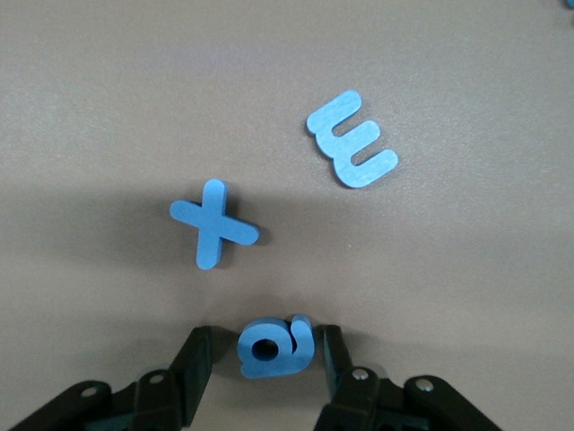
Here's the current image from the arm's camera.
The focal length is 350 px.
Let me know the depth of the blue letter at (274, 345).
154mm
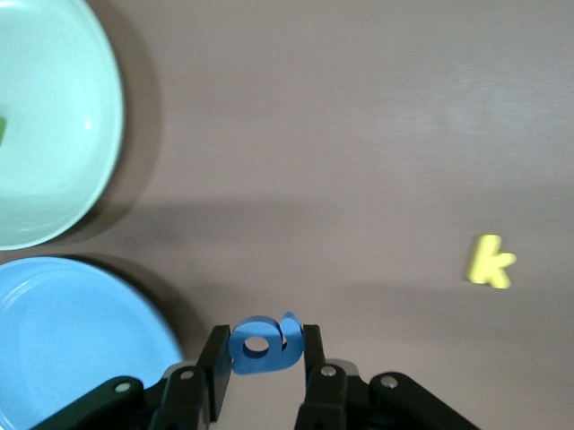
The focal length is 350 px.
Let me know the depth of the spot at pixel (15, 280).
268mm
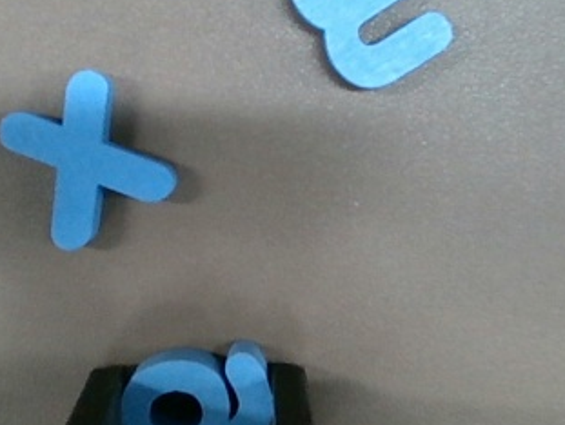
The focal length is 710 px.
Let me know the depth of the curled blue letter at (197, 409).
155mm
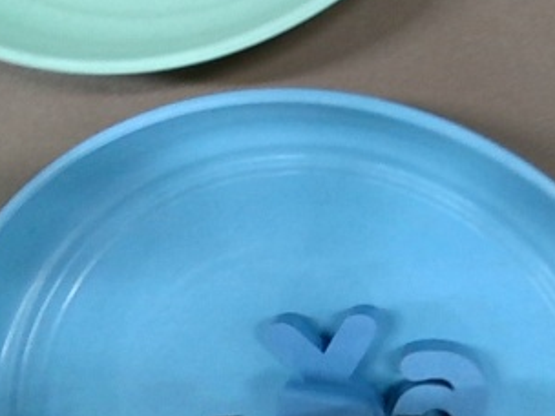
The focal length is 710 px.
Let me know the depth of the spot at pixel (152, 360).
209mm
